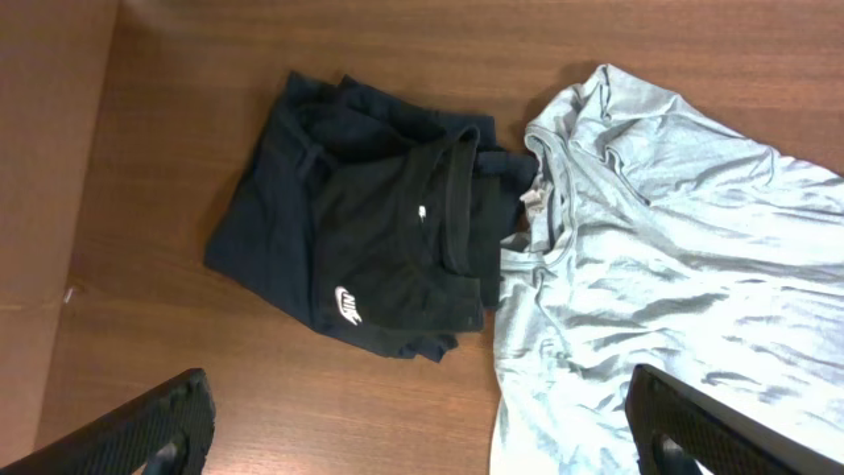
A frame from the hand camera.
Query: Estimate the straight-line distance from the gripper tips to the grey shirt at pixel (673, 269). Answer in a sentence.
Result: It's 17.0 inches.
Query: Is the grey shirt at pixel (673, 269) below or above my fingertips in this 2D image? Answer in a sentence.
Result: In the 2D image, the grey shirt at pixel (673, 269) is above the fingertips.
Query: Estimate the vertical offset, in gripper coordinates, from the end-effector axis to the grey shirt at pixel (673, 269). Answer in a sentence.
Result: It's 5.9 inches down in the gripper's frame.
